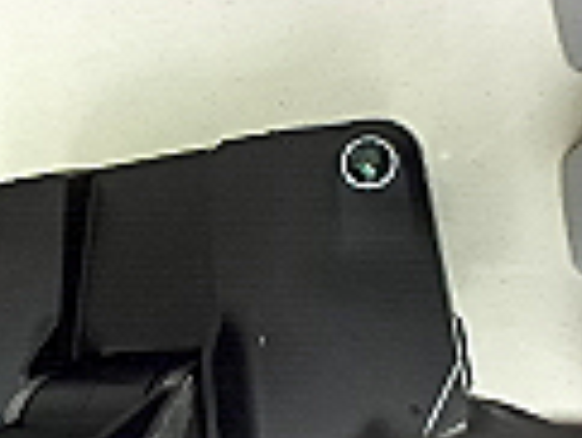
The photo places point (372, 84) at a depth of 74.3 cm.
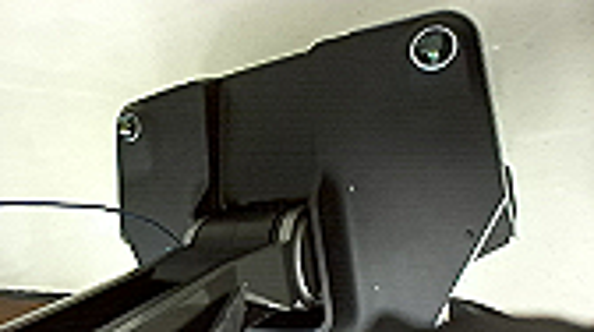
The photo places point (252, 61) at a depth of 80.4 cm.
